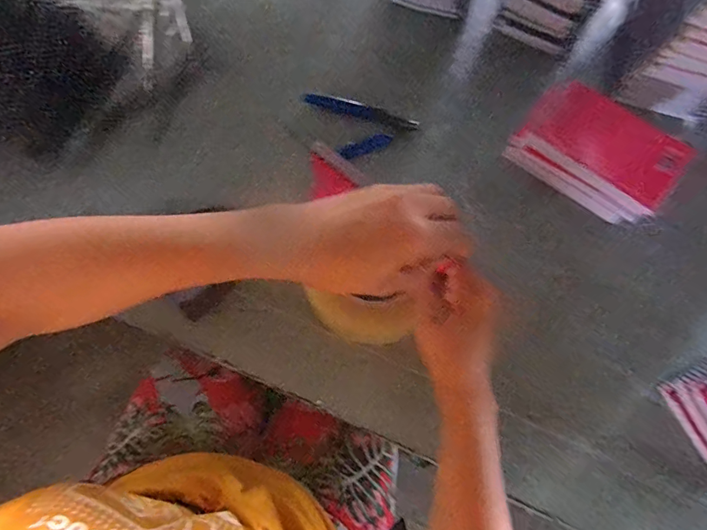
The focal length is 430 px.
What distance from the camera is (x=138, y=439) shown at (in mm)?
487

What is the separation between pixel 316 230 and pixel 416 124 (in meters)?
0.28

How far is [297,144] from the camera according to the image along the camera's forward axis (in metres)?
0.48

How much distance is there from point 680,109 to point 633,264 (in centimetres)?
18.6

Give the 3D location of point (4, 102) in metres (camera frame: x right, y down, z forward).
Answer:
(-0.374, -0.174, 0.449)

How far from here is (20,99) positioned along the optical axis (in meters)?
0.46

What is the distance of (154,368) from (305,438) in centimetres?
21.3

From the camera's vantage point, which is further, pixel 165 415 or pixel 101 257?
pixel 165 415

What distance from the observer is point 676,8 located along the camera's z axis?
0.39 metres

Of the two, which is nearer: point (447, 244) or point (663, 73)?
point (447, 244)

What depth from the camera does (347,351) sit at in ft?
1.77

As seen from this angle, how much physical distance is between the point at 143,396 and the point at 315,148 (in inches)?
14.34

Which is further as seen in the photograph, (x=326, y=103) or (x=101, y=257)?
(x=326, y=103)

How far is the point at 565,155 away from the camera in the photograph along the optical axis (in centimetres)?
42.2

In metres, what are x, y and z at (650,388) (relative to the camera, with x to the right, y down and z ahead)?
(0.265, 0.111, 0.384)

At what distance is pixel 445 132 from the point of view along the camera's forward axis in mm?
473

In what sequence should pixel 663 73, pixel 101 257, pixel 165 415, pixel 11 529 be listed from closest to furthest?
pixel 11 529 < pixel 101 257 < pixel 663 73 < pixel 165 415

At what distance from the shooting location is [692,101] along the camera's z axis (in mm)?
455

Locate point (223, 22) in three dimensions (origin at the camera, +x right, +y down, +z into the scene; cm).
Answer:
(-15.8, -29.2, 51.3)

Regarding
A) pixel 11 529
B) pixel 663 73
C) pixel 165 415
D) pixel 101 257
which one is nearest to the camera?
pixel 11 529

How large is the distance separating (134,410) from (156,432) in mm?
42

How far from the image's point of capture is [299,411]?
524 mm

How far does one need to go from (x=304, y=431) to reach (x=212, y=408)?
0.12 metres
